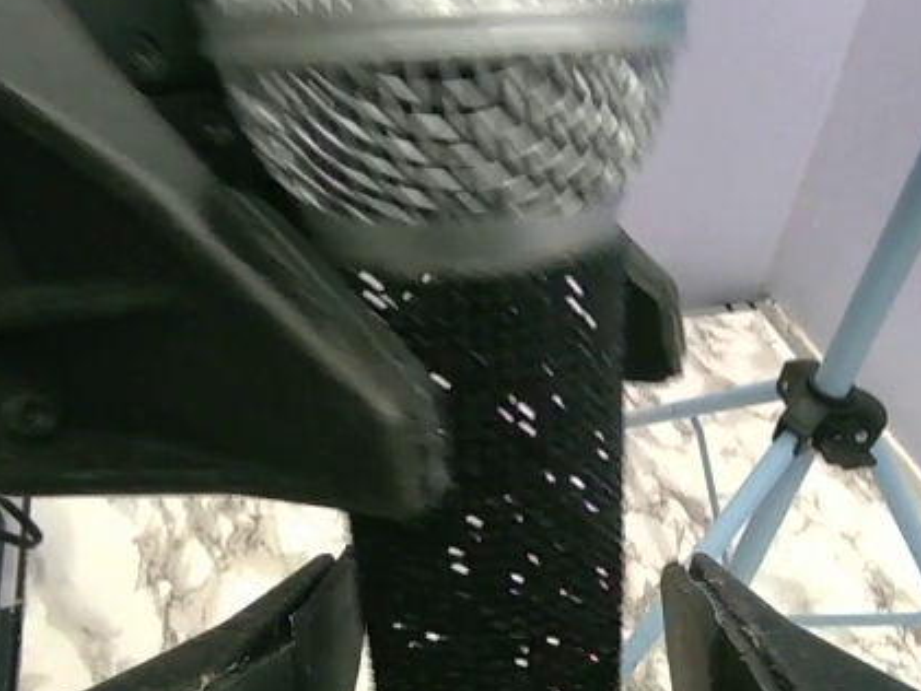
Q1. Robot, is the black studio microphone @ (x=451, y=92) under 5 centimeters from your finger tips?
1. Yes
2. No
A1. 2. No

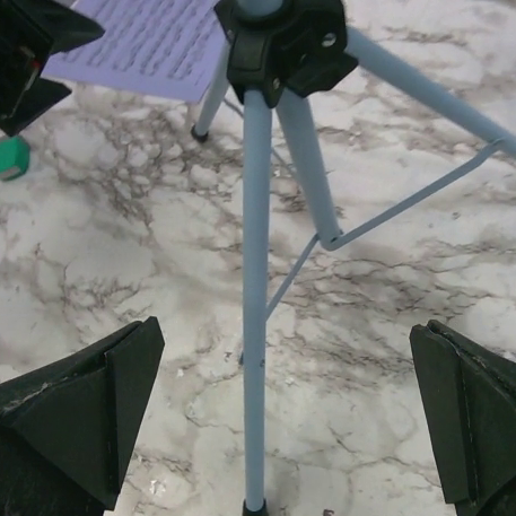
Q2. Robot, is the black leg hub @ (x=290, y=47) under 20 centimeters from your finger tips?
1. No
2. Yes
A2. 2. Yes

